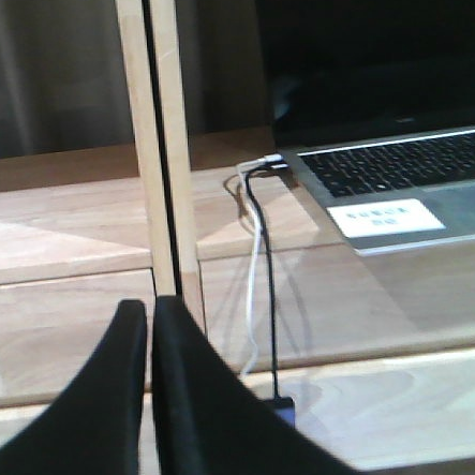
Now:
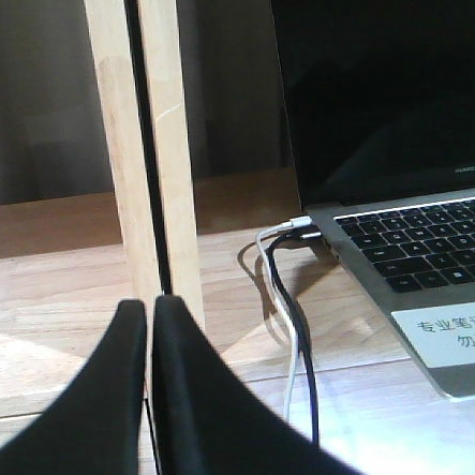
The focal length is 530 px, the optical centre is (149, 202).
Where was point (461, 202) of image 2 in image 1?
[398, 143]
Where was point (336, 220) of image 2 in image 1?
[299, 156]
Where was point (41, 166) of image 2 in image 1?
[67, 127]
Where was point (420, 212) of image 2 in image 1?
[365, 150]
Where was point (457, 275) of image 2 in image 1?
[381, 186]
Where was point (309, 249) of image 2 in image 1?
[277, 177]
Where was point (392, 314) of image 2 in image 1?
[328, 209]
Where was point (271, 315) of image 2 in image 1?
[244, 216]
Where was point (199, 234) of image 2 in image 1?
[195, 168]
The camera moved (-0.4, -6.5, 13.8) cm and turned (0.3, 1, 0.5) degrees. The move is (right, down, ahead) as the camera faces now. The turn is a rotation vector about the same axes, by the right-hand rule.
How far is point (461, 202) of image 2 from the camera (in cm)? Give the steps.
In image 1: (398, 143)
Lens distortion: small
Corrected for the turn = (398, 143) rotated by (-0.3, -1, -0.5) degrees = (386, 144)
Disparity in x = 386 - 461 = -75 px
Pixels from centre = 386 - 149 = 237 px
Depth = (focal length * move right - pixels from centre * move ahead) / disparity = (530 * (-0.4) - 237 * 13.8) / (-75) = (-212 - 3270.6) / (-75) = -3482.6 / (-75) = 46.4 cm
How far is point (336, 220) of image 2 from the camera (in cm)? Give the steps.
In image 1: (299, 156)
Lens distortion: small
Corrected for the turn = (299, 156) rotated by (-0.3, -1, -0.5) degrees = (289, 158)
Disparity in y = 158 - 220 = -62 px
Pixels from centre = 158 - 202 = -44 px
Depth = (focal length * move down - pixels from centre * move ahead) / disparity = (530 * (-6.5) - (-44) * 13.8) / (-62) = (-3445 - (-607.2)) / (-62) = -2837.8 / (-62) = 45.8 cm
